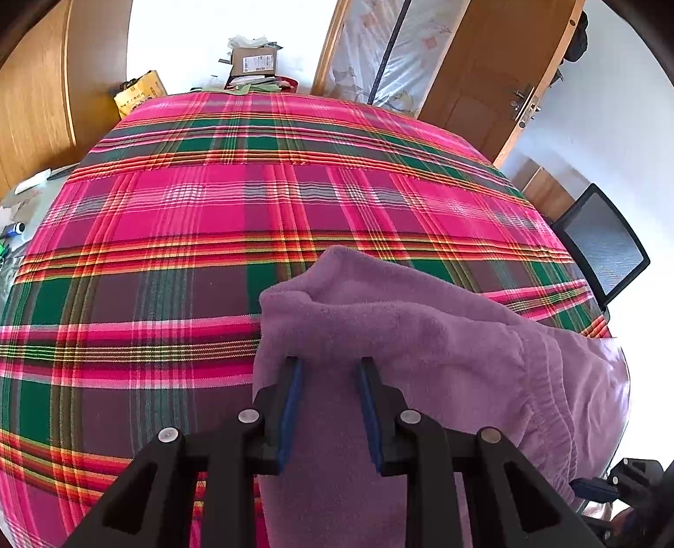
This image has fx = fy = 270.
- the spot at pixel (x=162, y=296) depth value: 0.135 m
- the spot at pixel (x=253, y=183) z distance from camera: 0.219 m
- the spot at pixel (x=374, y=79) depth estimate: 1.381 m
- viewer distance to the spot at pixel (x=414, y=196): 0.277 m
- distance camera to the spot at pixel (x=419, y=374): 0.131 m
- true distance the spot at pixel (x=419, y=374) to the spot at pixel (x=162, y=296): 0.150 m
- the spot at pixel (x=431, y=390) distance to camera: 0.127 m
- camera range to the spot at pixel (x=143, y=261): 0.144 m
